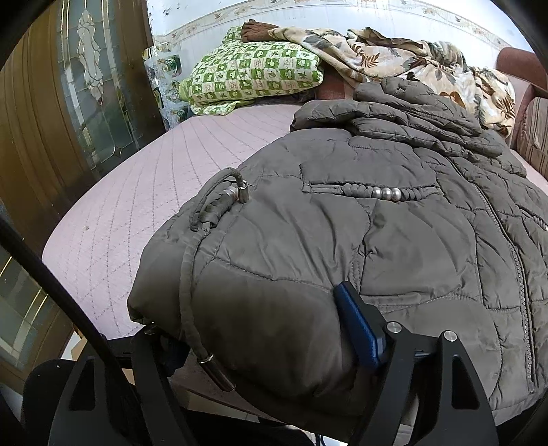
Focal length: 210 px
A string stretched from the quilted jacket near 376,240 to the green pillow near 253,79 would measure 0.645 m.
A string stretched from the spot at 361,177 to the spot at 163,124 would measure 1.116 m.
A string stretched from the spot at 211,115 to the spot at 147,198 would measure 0.530 m.
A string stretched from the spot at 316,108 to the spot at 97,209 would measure 0.403 m.
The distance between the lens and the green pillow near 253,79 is 0.539 m.
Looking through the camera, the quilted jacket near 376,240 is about 0.121 m away.
